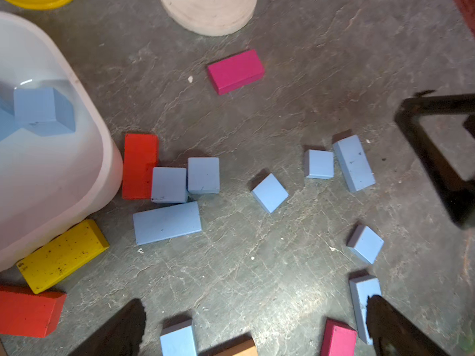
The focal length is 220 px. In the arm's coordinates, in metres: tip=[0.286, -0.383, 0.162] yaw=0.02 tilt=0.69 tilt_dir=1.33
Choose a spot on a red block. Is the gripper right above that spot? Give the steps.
Red block: pixel (139, 166)
Going straight down, the gripper lands at: (227, 260)
Gap right in the picture ≈ -0.088 m
Gap up in the picture ≈ 0.087 m
Picture right, in the arm's axes = (cos(yaw), sin(yaw)) = (cos(0.02), sin(0.02)) = (1.000, 0.020)
Picture up, in the arm's axes = (-sin(yaw), cos(yaw)) = (-0.020, 1.000)
Move = gap right × picture right + gap up × picture up = -0.088 × (1.000, 0.020) + 0.087 × (-0.020, 1.000) = (-0.090, 0.085) m
Goal = tip + move = (0.286, -0.383) + (-0.090, 0.085) = (0.196, -0.298) m
Length of the move = √((-0.090)² + 0.085²) = 0.124 m
Lined up (within 0.02 m)? 0.124 ≥ 0.02, so no
